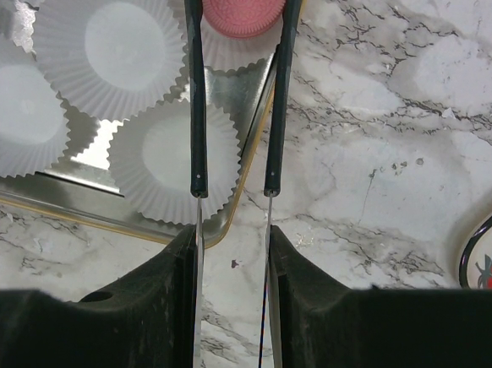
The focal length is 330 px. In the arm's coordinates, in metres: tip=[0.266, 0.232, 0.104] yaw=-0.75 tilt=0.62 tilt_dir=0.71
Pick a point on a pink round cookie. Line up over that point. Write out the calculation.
Pink round cookie: pixel (239, 10)
Going straight down, the gripper lands at: (232, 199)
Error right in the picture ≈ 0.005 m
Error up in the picture ≈ 0.096 m
Picture right, in the arm's axes = (cos(yaw), sin(yaw)) = (cos(-0.75), sin(-0.75)) = (0.732, -0.682)
Picture up, in the arm's axes = (-sin(yaw), cos(yaw)) = (0.682, 0.732)
Move = error right × picture right + error up × picture up = 0.005 × (0.732, -0.682) + 0.096 × (0.682, 0.732) = (0.069, 0.067) m
New position = tip + move = (0.266, 0.232) + (0.069, 0.067) = (0.335, 0.299) m
Distance to move = √(0.069² + 0.067²) = 0.096 m
Lined up before moving (within 0.02 m)? 0.096 ≥ 0.02, so no
